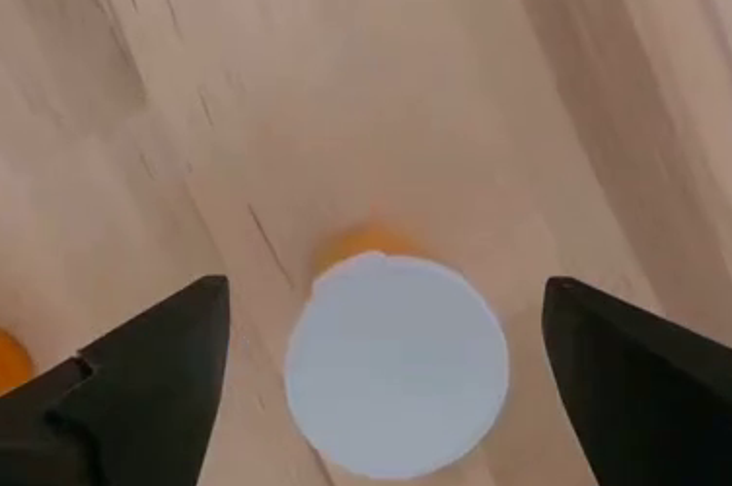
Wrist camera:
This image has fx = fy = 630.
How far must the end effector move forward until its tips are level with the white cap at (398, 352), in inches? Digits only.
0.3

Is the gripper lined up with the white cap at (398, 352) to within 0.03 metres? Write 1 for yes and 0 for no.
1

